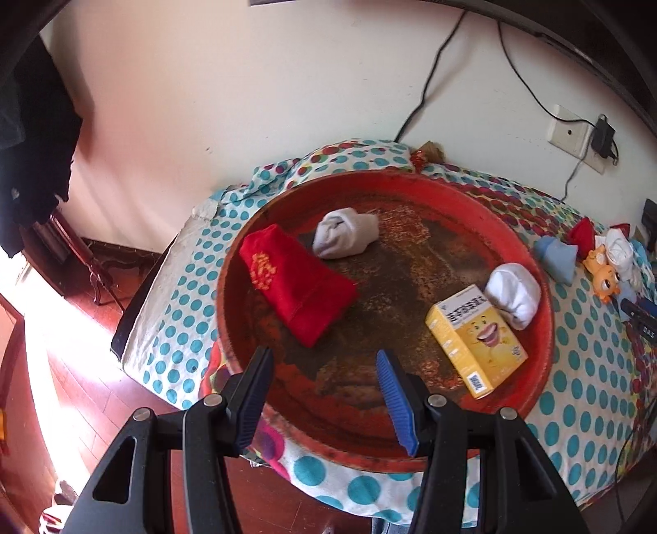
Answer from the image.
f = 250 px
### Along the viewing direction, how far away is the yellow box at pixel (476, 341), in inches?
7

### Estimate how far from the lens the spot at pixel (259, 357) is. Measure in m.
0.10

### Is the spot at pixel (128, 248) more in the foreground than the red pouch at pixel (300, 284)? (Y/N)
N.

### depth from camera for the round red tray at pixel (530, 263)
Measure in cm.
21

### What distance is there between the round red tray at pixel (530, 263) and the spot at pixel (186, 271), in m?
0.57

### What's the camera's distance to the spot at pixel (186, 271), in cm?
46

